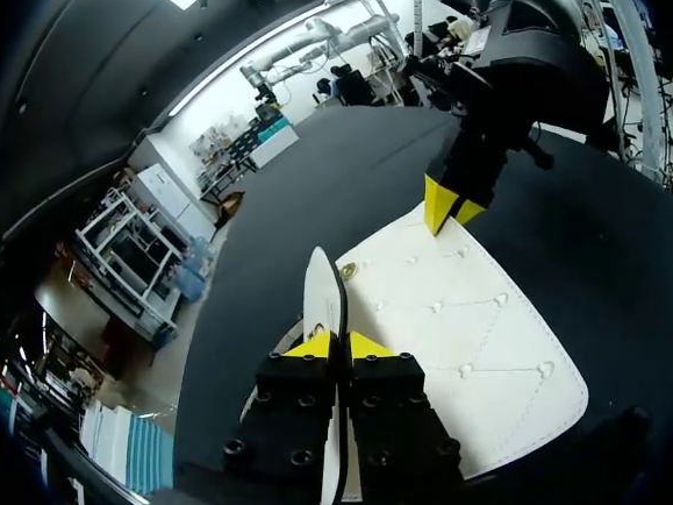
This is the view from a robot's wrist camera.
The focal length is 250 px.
(1) Tell me the distance from the viewpoint to pixel 457,242. Tell me briefly.
Solution: Depth: 0.15m.
(2) Tell me the distance from the viewpoint to pixel 159,261. Tell me briefly.
Solution: Depth: 3.36m.
(3) Tell me the distance from the viewpoint to pixel 233,147. Tell me briefly.
Solution: Depth: 4.79m.
(4) Tell me the distance from the viewpoint to pixel 151,154. Tell me briefly.
Solution: Depth: 4.13m.
(5) Tell me the distance from the viewpoint to pixel 456,292. Tell me briefly.
Solution: Depth: 0.13m.
